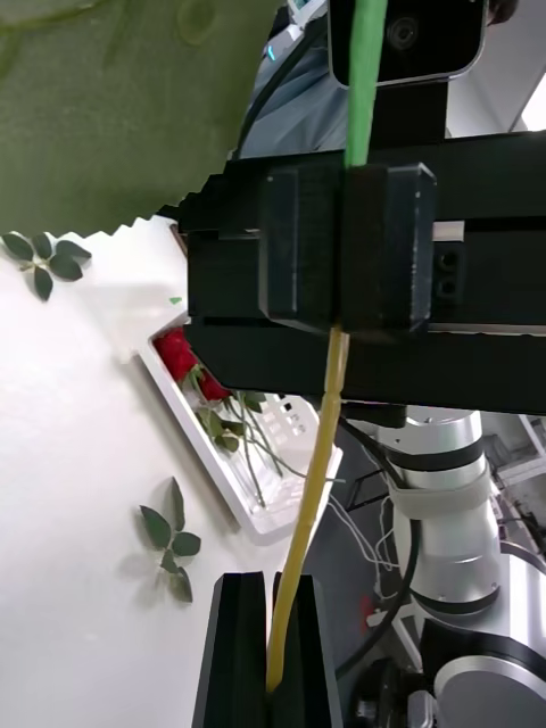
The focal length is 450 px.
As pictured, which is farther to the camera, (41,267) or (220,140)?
(41,267)

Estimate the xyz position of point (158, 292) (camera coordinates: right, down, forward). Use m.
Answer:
(-0.201, -0.129, 0.802)

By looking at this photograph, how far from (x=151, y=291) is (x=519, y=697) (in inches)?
27.87

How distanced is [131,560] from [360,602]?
96.96 inches

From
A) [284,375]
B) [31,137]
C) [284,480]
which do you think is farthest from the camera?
[284,480]

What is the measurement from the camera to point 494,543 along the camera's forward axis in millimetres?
309

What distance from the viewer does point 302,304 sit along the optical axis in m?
0.061

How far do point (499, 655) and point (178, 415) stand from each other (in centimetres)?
46.2

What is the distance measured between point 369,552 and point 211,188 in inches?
125.80

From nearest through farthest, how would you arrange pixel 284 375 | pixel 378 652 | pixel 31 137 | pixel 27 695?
pixel 31 137 → pixel 284 375 → pixel 27 695 → pixel 378 652

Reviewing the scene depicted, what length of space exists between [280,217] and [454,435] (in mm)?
257

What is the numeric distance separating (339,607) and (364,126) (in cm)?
263.7

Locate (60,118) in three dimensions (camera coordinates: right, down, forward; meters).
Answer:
(-0.045, -0.053, 0.096)

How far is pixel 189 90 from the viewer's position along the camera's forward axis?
10.2cm

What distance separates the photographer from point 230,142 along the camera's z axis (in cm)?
11.0

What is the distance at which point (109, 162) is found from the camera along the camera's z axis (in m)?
0.104

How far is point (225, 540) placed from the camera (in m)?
0.627

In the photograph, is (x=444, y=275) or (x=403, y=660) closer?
(x=444, y=275)

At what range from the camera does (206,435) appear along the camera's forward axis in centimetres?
69.0

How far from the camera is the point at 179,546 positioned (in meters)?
0.540

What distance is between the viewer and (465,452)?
284 mm

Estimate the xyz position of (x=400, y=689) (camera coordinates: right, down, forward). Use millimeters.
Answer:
(621, 1557, 2104)

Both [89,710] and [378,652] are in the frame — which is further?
[378,652]
